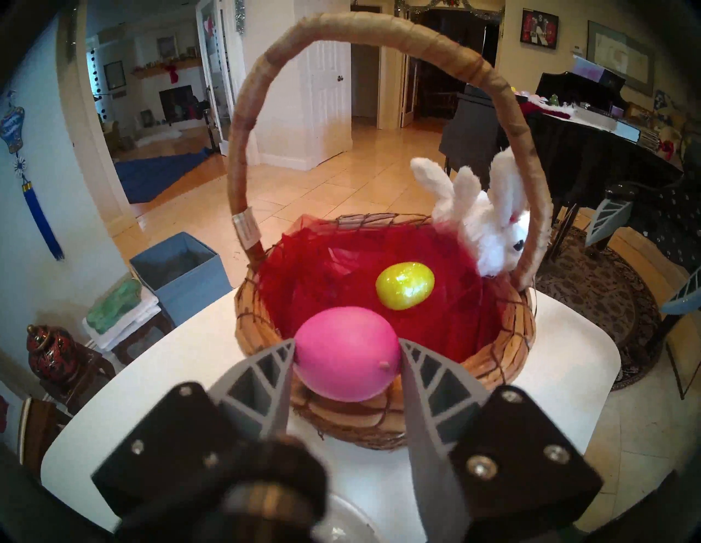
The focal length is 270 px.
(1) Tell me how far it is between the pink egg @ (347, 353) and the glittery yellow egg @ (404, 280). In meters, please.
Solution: 0.10
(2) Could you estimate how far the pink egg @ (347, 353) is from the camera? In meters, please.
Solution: 0.11
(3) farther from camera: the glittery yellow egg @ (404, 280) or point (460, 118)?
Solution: point (460, 118)
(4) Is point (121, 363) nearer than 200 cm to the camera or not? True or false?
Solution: True.
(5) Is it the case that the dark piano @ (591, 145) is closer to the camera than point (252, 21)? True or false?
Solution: True.
